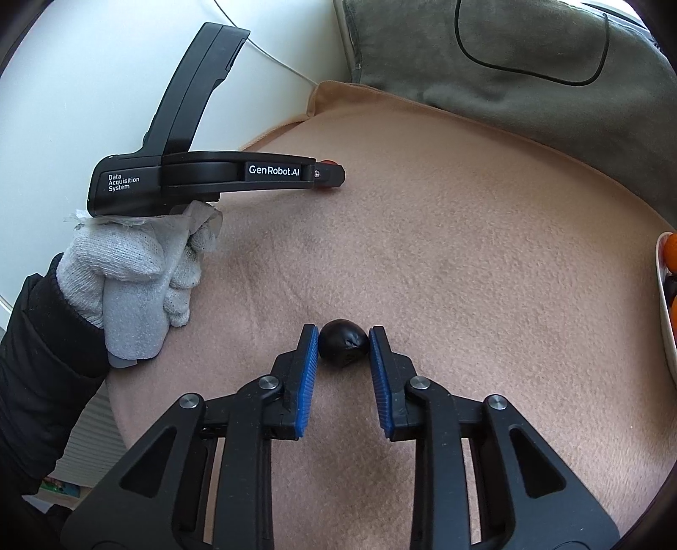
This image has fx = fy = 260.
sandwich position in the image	Sandwich not found
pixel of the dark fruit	[343, 346]
